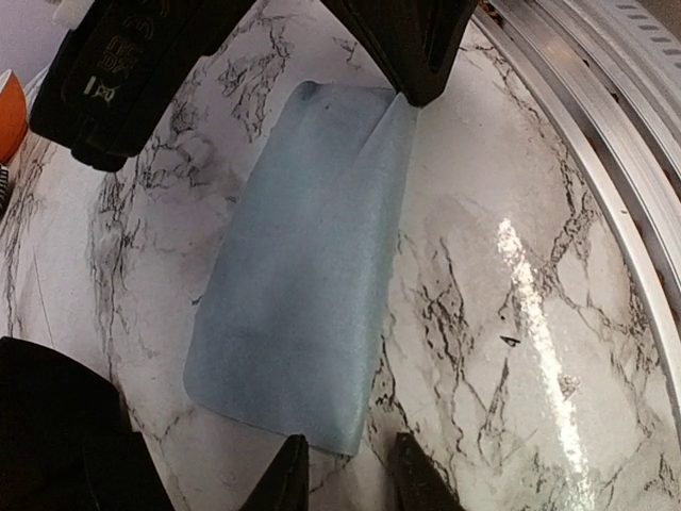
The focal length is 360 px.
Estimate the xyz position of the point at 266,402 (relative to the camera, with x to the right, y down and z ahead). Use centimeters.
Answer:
(-2.6, 4.5, 10.7)

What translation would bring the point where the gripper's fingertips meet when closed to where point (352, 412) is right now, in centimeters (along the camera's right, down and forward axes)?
(0.1, -0.9, 0.7)

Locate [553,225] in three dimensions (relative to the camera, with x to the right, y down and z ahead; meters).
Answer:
(0.069, -0.013, 0.107)

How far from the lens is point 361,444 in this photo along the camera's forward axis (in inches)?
3.89

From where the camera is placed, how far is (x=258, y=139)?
0.148 m

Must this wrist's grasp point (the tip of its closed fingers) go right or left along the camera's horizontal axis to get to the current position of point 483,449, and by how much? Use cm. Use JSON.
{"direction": "right", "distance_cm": 3.9}

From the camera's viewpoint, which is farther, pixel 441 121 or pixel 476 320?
pixel 441 121

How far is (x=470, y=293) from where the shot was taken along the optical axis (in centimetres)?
10.6

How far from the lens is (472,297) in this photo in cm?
10.6

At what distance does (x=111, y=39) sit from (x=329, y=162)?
93mm

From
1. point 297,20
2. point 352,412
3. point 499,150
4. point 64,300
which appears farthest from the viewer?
point 297,20

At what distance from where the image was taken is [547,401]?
0.294 ft

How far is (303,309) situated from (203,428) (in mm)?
57

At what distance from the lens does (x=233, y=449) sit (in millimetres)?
106

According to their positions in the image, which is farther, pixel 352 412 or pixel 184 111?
pixel 184 111

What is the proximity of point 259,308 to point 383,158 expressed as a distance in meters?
0.066

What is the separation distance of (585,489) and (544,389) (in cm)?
3.6

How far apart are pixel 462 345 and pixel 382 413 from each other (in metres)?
0.031

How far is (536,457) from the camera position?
0.085 m

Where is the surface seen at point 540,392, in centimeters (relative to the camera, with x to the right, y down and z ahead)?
(5.7, 3.8, 9.1)

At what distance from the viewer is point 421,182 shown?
4.83 inches

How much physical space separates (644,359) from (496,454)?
0.057 meters

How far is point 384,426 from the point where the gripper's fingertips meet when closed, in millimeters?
13

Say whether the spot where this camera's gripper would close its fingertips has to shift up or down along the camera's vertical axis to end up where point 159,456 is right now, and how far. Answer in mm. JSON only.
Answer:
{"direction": "down", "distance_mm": 20}

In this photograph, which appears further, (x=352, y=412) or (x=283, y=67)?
(x=283, y=67)

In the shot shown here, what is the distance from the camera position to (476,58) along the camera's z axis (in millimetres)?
138

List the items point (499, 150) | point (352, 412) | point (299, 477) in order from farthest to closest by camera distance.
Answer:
point (499, 150) → point (352, 412) → point (299, 477)
